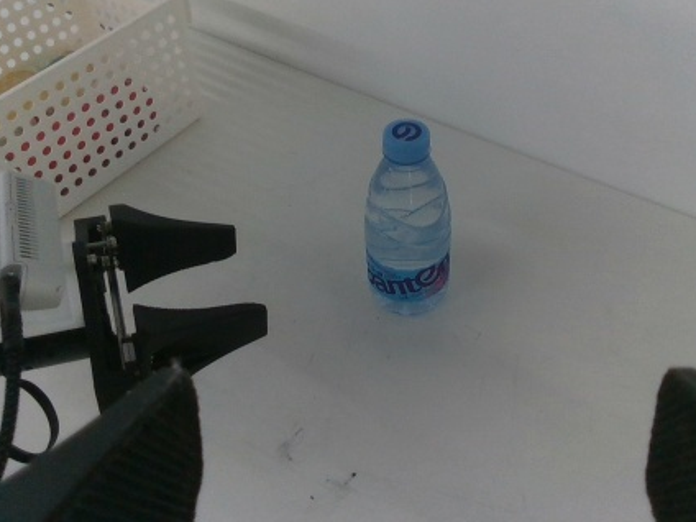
Q1. What's the distance to the bottle from the camera position (m)? No need to be exact.
A1. About 0.51m.

